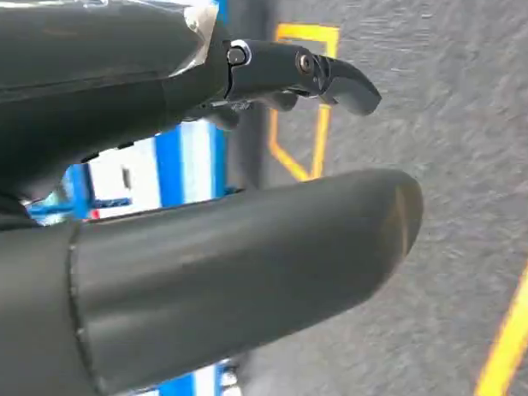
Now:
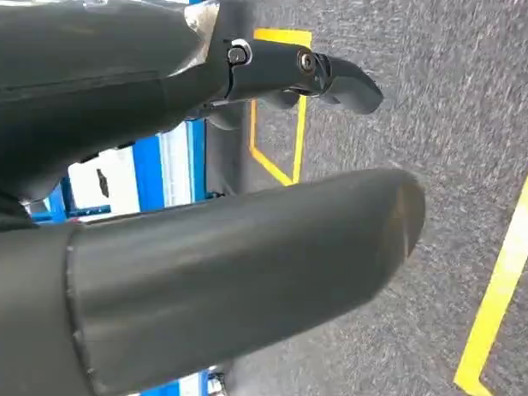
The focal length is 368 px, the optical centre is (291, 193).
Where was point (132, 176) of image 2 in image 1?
[153, 170]
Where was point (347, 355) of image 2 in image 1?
[363, 359]
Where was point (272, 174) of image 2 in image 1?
[291, 172]
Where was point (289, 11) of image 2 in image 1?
[314, 7]
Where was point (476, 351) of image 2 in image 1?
[501, 365]
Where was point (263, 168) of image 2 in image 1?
[282, 165]
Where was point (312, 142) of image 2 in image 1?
[334, 141]
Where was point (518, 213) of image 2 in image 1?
out of view
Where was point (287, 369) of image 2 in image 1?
[301, 369]
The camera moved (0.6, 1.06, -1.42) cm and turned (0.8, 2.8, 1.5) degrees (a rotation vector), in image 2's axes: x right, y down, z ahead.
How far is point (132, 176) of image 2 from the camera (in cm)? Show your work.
Same point in image 1: (153, 170)
Lens distortion: small
With the camera's turn undone = (153, 170) rotated by (-0.8, -2.8, -1.5) degrees = (132, 179)
Disparity in y = 179 - 176 = 3 px, too small to triangulate
Depth: about 141.4 cm
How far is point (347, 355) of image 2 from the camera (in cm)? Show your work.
Same point in image 1: (363, 359)
Lens distortion: small
With the camera's turn undone = (363, 359) rotated by (-0.8, -2.8, -1.5) degrees = (349, 362)
Disparity in y = 362 - 355 = 7 px, too small to triangulate
Depth: about 93.7 cm
